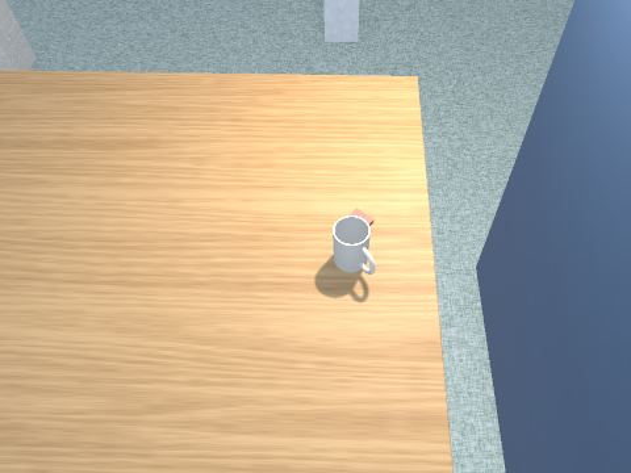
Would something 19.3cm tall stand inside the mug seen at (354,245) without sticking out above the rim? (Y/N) N
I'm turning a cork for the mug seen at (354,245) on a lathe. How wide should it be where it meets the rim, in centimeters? 6.5
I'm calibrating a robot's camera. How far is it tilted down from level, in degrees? 53
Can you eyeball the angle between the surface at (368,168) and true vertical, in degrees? 90
